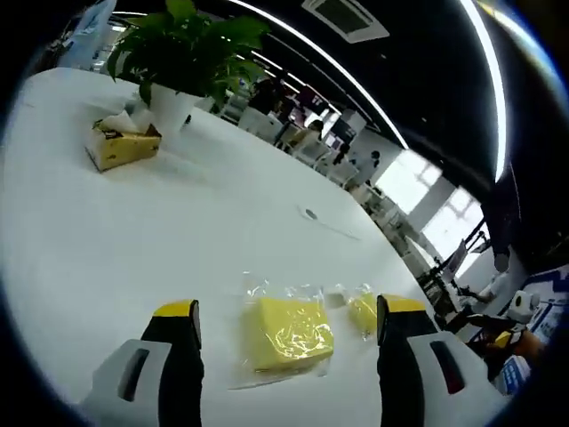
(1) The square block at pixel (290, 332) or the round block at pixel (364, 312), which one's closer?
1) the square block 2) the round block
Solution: 1)
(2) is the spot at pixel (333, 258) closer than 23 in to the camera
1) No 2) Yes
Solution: 2)
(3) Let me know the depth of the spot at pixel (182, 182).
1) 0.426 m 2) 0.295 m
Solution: 2)
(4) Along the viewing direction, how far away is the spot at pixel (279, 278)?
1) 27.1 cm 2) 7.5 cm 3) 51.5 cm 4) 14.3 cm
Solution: 1)
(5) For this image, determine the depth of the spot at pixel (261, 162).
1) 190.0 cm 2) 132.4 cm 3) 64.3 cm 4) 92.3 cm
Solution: 3)
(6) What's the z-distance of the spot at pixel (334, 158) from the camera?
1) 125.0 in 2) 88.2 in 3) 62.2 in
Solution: 1)
